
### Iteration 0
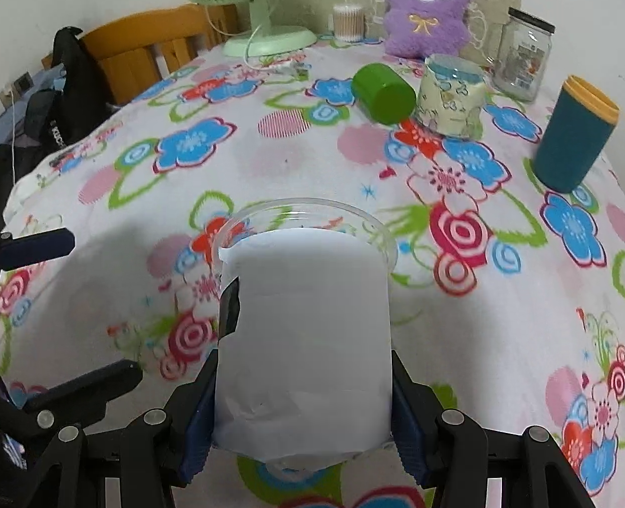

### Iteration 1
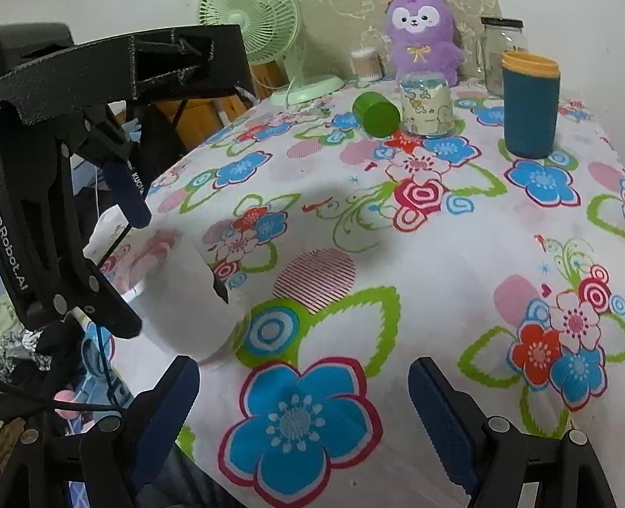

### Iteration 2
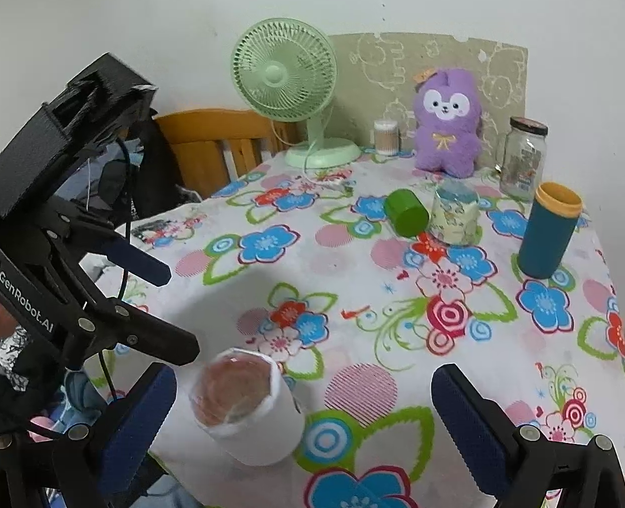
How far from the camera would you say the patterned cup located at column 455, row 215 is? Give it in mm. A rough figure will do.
Around 342 millimetres
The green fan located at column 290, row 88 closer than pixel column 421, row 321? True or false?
False
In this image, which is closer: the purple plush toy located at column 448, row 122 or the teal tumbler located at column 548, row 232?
The teal tumbler
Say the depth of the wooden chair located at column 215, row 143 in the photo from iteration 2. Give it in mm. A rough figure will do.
Around 930 millimetres
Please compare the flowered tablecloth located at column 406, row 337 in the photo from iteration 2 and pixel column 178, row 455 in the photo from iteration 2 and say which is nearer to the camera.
Pixel column 178, row 455 in the photo from iteration 2
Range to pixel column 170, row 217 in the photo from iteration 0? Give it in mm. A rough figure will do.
Around 217 millimetres
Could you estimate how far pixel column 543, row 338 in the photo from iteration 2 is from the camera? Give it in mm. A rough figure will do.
Around 238 millimetres
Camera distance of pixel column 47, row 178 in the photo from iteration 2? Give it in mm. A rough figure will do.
Around 89 millimetres
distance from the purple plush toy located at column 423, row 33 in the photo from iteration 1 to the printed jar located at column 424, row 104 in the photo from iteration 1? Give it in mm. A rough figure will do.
Around 267 millimetres
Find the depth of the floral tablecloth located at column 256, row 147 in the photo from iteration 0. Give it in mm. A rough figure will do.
Around 260 millimetres
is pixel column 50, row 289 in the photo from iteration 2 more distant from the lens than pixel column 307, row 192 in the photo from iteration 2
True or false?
False
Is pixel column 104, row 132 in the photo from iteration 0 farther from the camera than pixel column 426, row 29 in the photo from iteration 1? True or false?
False
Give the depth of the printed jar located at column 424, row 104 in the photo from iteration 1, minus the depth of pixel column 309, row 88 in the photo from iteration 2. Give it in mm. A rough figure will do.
-202 millimetres
